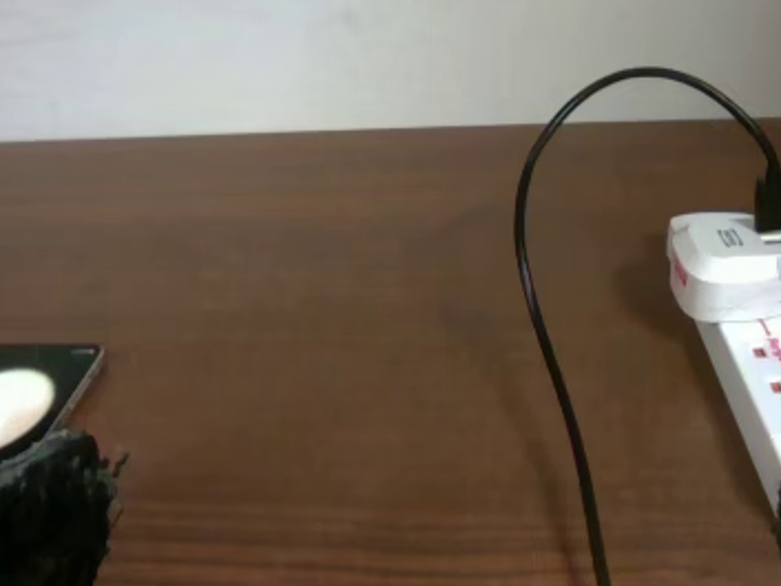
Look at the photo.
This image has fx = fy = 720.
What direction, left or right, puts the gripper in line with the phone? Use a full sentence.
Relative to the end effector, the phone falls on the left.
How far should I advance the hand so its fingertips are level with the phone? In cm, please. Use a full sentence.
The forward distance from the fingertips along the tool axis to the phone is 20.6 centimeters.
